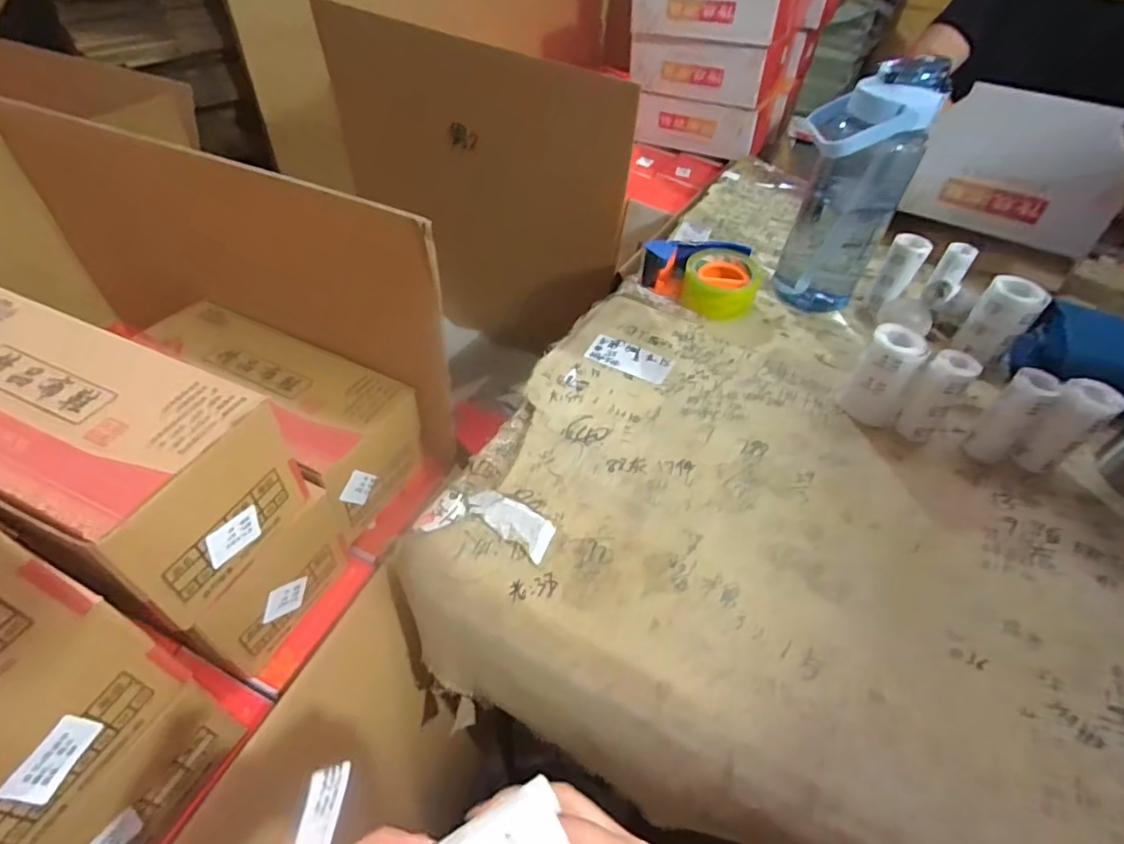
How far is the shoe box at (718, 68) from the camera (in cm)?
126.8
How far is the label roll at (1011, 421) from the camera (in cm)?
58.1
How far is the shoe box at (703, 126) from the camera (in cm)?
132.6
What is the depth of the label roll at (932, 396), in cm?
59.3
